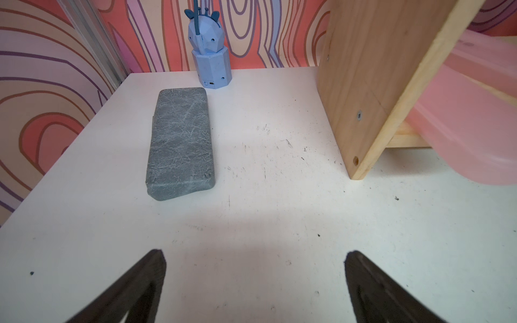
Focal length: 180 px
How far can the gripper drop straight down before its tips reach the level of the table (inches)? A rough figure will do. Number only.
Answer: 3
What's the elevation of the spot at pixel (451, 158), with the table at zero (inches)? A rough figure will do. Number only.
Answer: 3
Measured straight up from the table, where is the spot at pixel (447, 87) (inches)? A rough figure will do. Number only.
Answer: 3
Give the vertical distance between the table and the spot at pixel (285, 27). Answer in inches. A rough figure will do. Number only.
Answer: 2
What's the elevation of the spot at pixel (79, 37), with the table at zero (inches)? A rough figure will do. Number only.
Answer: 3
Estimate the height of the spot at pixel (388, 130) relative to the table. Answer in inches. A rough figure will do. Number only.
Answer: 3
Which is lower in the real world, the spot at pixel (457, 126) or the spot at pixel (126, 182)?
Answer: spot at pixel (126, 182)
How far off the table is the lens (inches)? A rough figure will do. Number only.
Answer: 7
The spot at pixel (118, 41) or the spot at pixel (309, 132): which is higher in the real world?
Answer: spot at pixel (118, 41)
